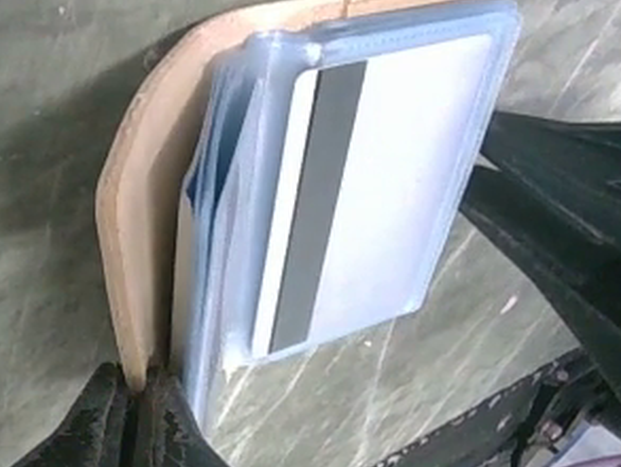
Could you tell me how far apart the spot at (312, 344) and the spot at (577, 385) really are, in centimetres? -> That's roughly 32.8 cm.
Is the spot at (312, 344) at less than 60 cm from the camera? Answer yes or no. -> yes
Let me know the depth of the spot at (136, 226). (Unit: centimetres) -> About 15.2 cm from the camera.
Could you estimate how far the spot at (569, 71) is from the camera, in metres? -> Roughly 0.291 m from the viewpoint.
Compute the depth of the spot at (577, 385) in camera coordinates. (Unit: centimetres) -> It's 51.7 cm away.
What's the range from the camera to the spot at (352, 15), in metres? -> 0.189 m.
